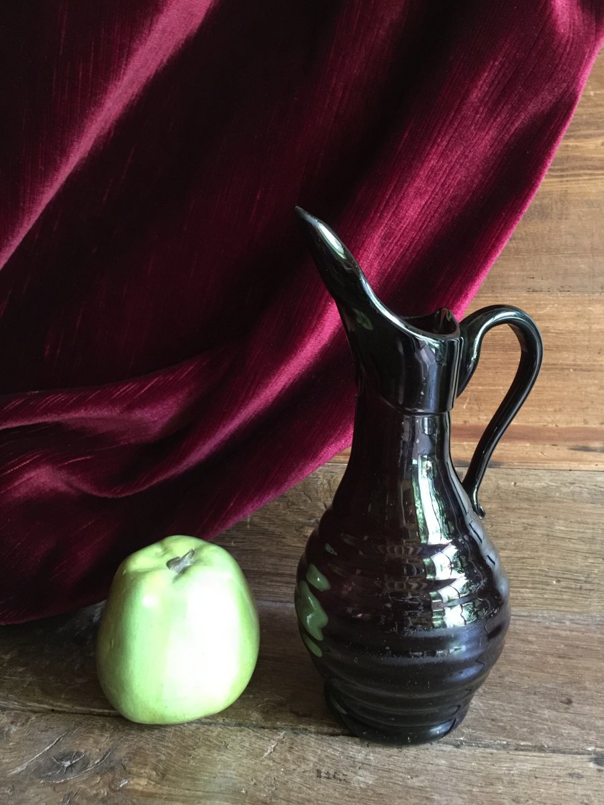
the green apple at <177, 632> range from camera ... 0.472 m
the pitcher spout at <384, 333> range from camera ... 0.422 m
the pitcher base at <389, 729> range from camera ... 0.467 m
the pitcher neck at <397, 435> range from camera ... 0.444 m
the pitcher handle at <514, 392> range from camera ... 0.473 m
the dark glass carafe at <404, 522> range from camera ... 0.447 m
